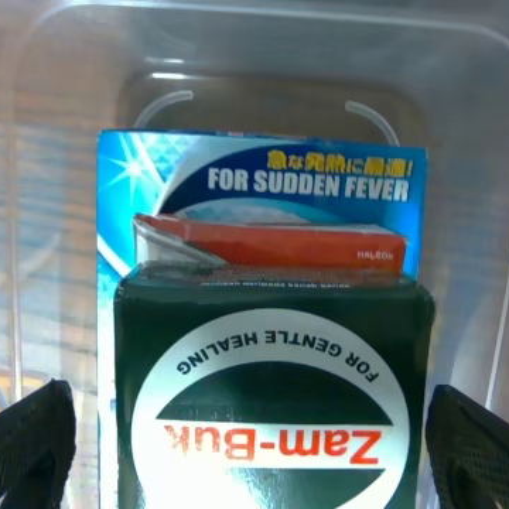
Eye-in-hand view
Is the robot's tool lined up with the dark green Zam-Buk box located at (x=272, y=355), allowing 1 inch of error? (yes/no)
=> Yes
